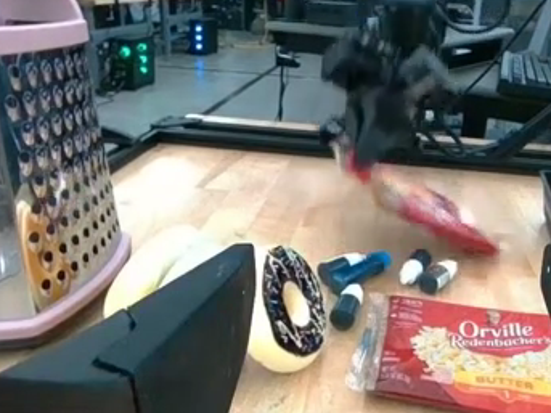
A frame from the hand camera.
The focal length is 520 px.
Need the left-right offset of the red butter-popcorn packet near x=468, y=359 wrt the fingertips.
Right: 6.8 cm
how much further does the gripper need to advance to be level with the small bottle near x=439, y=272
About 28.9 cm
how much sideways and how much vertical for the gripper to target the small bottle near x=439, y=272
Right: 6.5 cm, down: 17.6 cm
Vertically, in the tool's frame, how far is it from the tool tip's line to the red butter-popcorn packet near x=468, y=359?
Down: 17.9 cm
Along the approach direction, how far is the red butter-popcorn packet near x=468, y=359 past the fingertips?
About 18.5 cm
